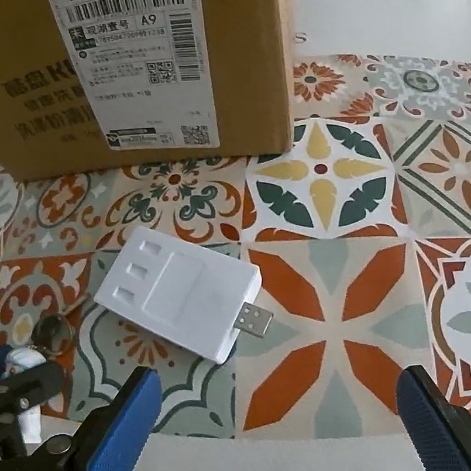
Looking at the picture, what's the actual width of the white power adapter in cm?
4.8

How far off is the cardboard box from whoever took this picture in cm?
13.2

